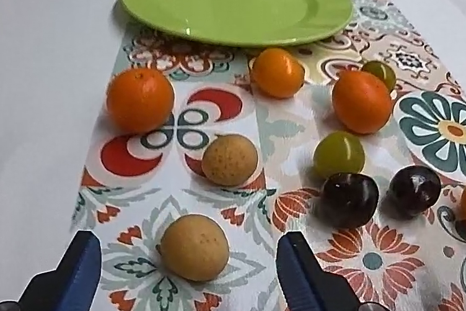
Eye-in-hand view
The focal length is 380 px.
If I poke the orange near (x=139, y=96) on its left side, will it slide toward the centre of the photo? yes
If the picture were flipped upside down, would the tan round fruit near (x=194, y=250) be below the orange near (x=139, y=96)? no
